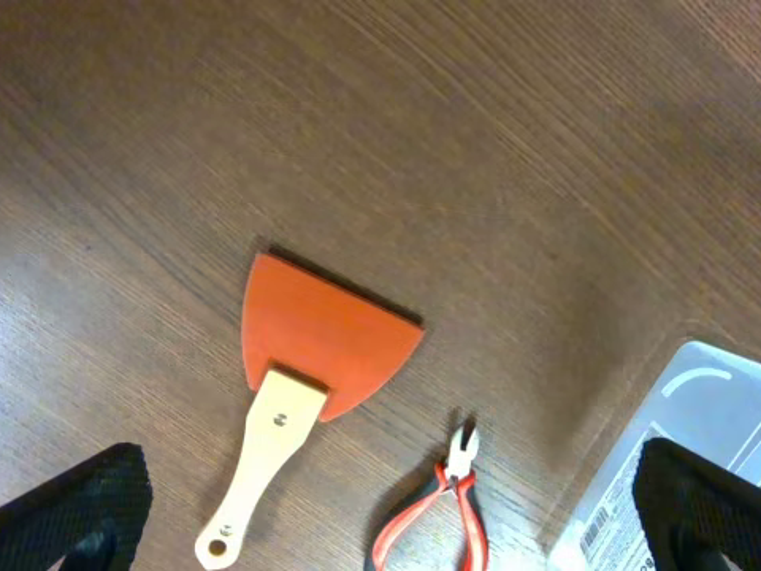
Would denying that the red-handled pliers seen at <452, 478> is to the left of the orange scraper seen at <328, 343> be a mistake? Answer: no
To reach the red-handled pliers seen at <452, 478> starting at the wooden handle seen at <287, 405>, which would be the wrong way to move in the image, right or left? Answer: left
